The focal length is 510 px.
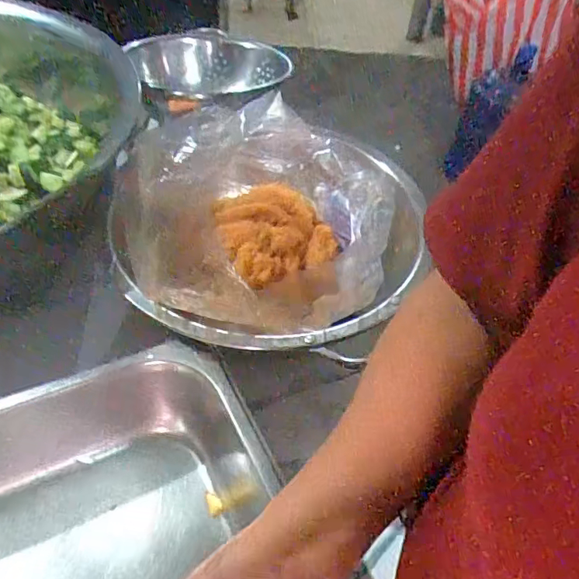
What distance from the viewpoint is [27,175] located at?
0.594m

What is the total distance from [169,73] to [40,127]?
27.3cm

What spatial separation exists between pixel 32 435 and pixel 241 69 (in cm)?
70.0

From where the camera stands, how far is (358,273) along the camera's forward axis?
1.793 ft

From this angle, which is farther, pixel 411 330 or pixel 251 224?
pixel 251 224

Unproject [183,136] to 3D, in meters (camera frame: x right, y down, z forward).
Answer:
(-0.171, -0.247, 0.826)

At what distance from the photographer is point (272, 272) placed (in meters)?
0.535

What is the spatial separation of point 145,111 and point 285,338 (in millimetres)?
518

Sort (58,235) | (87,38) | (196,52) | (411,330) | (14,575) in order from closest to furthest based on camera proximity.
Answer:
1. (411,330)
2. (14,575)
3. (58,235)
4. (87,38)
5. (196,52)

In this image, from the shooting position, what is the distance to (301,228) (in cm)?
58.1

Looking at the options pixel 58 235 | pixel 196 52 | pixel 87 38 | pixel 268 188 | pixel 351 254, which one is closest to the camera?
pixel 58 235

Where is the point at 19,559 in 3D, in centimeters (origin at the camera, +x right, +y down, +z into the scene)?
(-22.0, 22.0, 41.6)

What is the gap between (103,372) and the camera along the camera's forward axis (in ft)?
1.437

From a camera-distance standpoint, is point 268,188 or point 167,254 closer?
point 167,254

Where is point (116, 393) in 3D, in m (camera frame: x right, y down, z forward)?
(-0.153, 0.092, 0.453)

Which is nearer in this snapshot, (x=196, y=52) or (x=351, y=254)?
(x=351, y=254)

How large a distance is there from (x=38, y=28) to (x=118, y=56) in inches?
4.89

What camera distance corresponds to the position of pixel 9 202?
570mm

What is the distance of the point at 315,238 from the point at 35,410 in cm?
32.9

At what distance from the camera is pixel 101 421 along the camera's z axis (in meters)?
0.459

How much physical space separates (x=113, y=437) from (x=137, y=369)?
75 millimetres

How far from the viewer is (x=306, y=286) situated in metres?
0.548

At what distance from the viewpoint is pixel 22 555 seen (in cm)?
41.8
